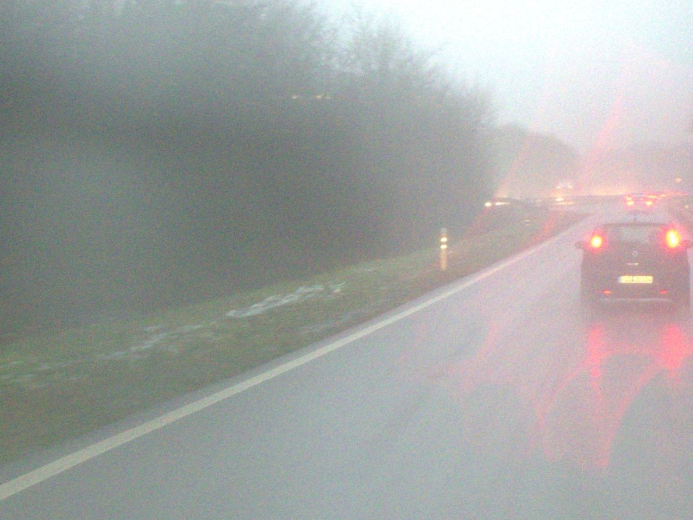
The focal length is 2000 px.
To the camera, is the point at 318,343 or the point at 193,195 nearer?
the point at 318,343

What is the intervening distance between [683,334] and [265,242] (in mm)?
20824

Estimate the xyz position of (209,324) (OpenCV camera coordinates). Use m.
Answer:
(-1.95, 0.91, 28.48)

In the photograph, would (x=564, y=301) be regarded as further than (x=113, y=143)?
No

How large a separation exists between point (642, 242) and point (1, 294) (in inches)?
413

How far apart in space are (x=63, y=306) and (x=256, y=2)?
47.5 feet

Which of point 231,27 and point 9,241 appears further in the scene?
point 231,27

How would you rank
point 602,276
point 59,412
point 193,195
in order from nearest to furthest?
point 59,412, point 602,276, point 193,195

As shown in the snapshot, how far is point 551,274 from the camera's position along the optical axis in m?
29.8

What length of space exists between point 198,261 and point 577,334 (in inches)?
687

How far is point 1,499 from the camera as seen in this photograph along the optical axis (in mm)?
10888

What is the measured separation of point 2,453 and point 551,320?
17.6 metres

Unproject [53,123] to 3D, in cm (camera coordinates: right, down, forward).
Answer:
(-477, -222, 3264)

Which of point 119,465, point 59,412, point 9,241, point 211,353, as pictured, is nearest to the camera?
point 119,465

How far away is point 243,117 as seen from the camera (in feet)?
152

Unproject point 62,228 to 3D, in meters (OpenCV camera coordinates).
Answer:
(-5.07, -0.56, 35.75)

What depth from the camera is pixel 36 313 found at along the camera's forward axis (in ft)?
105

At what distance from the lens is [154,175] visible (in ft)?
126

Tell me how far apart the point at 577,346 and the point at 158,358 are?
28.3 ft

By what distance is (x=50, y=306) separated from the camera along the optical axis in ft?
105

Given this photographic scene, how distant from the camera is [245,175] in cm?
4576

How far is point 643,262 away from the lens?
29.5 metres

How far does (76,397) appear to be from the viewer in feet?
55.2
